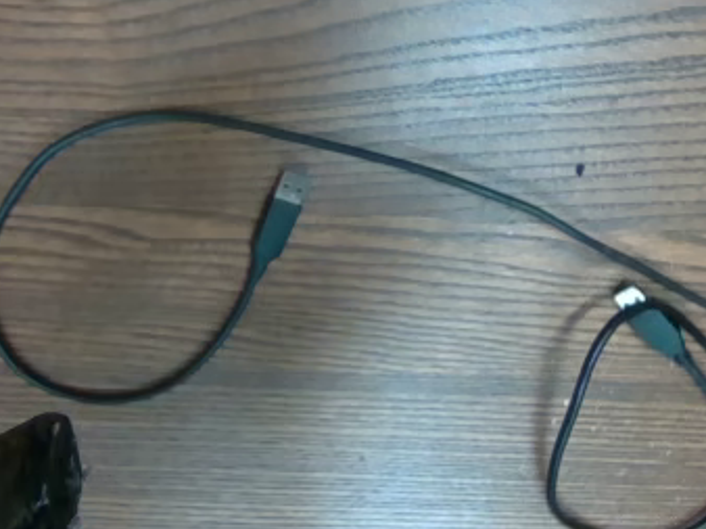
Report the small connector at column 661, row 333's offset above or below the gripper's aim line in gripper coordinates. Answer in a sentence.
In the gripper frame, the vertical correction needed to align with the small connector at column 661, row 333 is 117 millimetres down.
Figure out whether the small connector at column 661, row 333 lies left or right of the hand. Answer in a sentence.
Measured against the claw, the small connector at column 661, row 333 lies right.
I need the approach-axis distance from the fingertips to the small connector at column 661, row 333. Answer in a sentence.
In the gripper's forward direction, the gap from the tips to the small connector at column 661, row 333 measures 191 millimetres.
